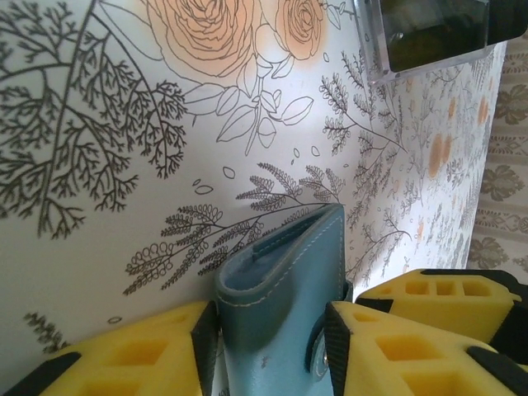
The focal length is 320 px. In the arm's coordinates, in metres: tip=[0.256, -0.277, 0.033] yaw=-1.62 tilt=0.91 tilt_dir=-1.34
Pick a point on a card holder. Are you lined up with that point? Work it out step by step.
Card holder: pixel (280, 289)
Spot straight below the gripper: (273, 316)
Gap right in the image ≈ 0.002 m
Gap up in the image ≈ 0.009 m
Image right, in the arm's axes = (cos(yaw), sin(yaw)) = (cos(-1.62), sin(-1.62)) = (-0.049, -0.999)
Image up, in the arm's axes = (-sin(yaw), cos(yaw)) = (0.999, -0.049)
Move = gap right * image right + gap up * image up = 0.002 * (-0.049, -0.999) + 0.009 * (0.999, -0.049) = (0.009, -0.002) m
Target = tip + move = (0.256, -0.277) + (0.009, -0.002) = (0.265, -0.279) m
Length of the move = sqrt(0.009^2 + (-0.002)^2) = 0.009 m
Lined up (within 0.02 m)? 0.009 < 0.02, so yes
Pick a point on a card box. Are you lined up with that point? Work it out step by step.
Card box: pixel (429, 33)
Spot straight below the gripper: (273, 316)
Gap right in the image ≈ 0.096 m
Gap up in the image ≈ 0.092 m
Image right, in the arm's axes = (cos(yaw), sin(yaw)) = (cos(-1.62), sin(-1.62)) = (-0.049, -0.999)
Image up, in the arm's axes = (-sin(yaw), cos(yaw)) = (0.999, -0.049)
Move = gap right * image right + gap up * image up = 0.096 * (-0.049, -0.999) + 0.092 * (0.999, -0.049) = (0.087, -0.100) m
Target = tip + move = (0.256, -0.277) + (0.087, -0.100) = (0.343, -0.377) m
Length of the move = sqrt(0.087^2 + (-0.100)^2) = 0.133 m
Lined up (within 0.02 m)? 0.133 >= 0.02, so no
